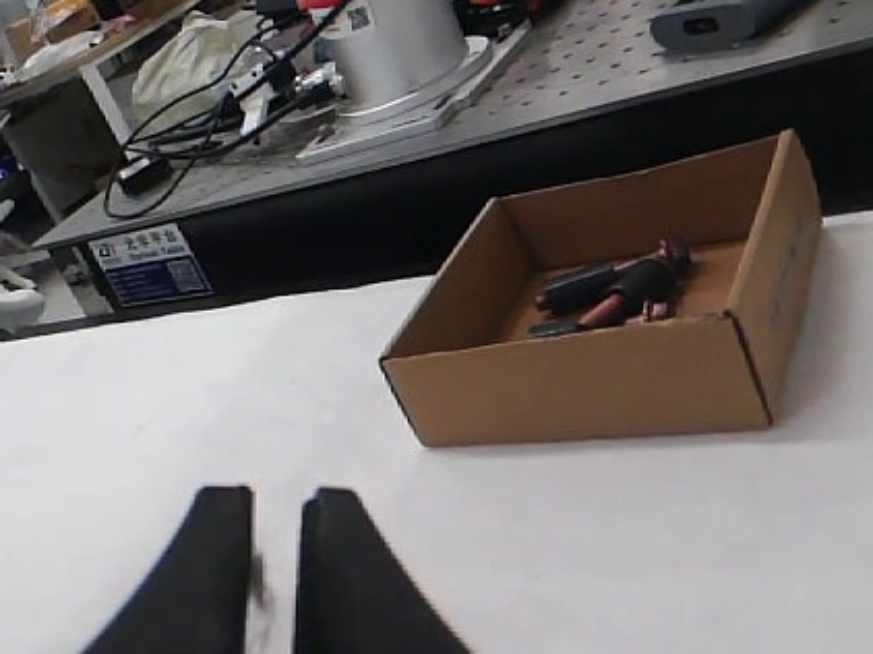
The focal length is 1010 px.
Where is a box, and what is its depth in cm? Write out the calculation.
Position in the image: (594, 385)
Opposite edges: (383, 373), (812, 270)
Size in the image = sqrt((812 - 383)^2 + (373 - 270)^2) = 441 px
Physical size ≈ 18.4 cm
Depth = focal length * physical size / size in the image = 1010 * 18.4 / 441 = 42.1 cm
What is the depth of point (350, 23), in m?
0.686
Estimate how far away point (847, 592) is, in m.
0.297
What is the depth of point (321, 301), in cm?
67.0
